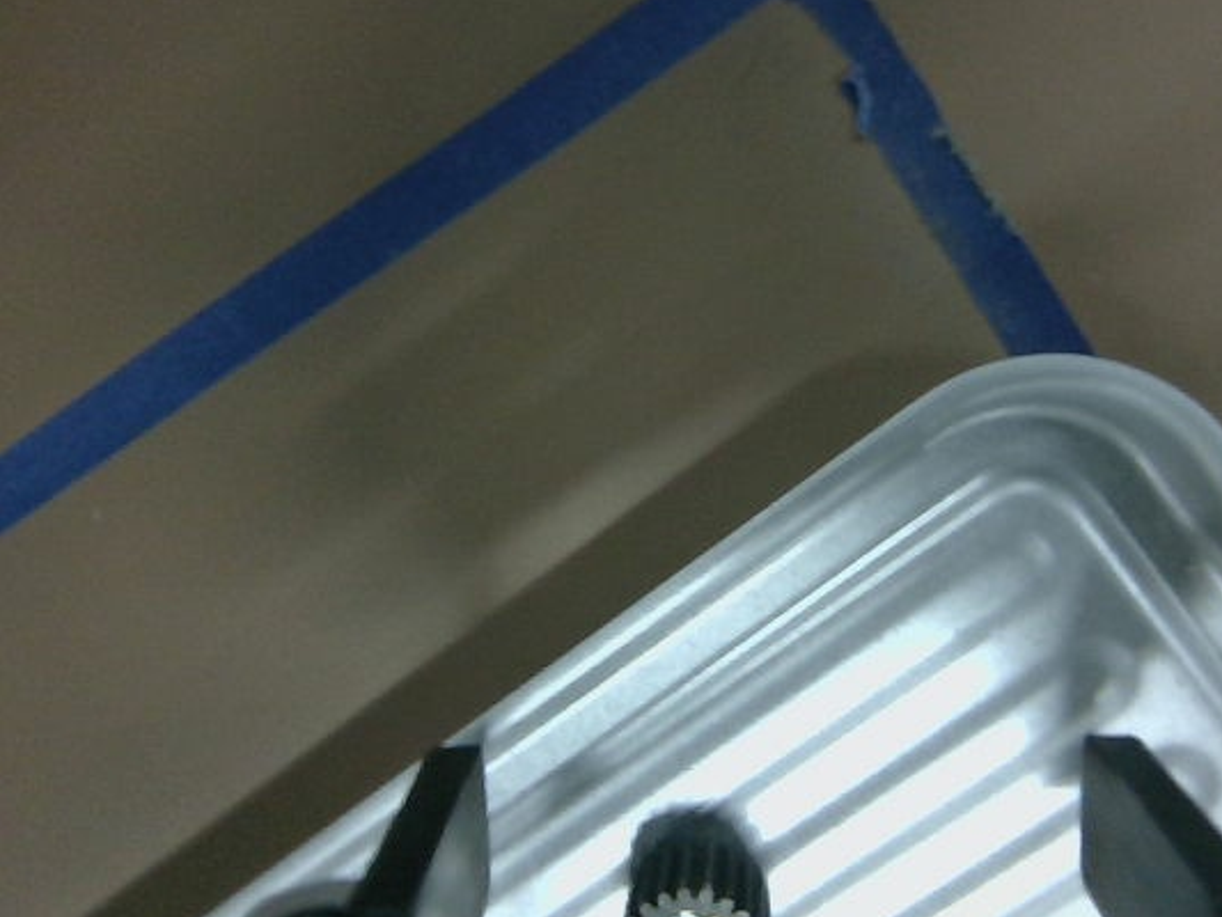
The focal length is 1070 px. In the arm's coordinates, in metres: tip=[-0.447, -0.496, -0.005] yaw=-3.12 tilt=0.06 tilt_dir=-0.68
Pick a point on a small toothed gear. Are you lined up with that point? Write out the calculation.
Small toothed gear: pixel (698, 883)
Going straight down, the gripper lands at: (777, 773)
Gap right in the picture ≈ -0.011 m
Gap up in the picture ≈ -0.011 m
Picture right, in the arm's axes = (cos(yaw), sin(yaw)) = (cos(-3.12), sin(-3.12)) = (-1.000, -0.022)
Picture up, in the arm's axes = (-sin(yaw), cos(yaw)) = (0.022, -1.000)
Move = gap right × picture right + gap up × picture up = -0.011 × (-1.000, -0.022) + (-0.011) × (0.022, -1.000) = (0.011, 0.011) m
Target = tip + move = (-0.447, -0.496) + (0.011, 0.011) = (-0.436, -0.485) m
Length of the move = √(0.011² + 0.011²) = 0.016 m
Lined up (within 0.02 m)? 0.016 < 0.02, so yes
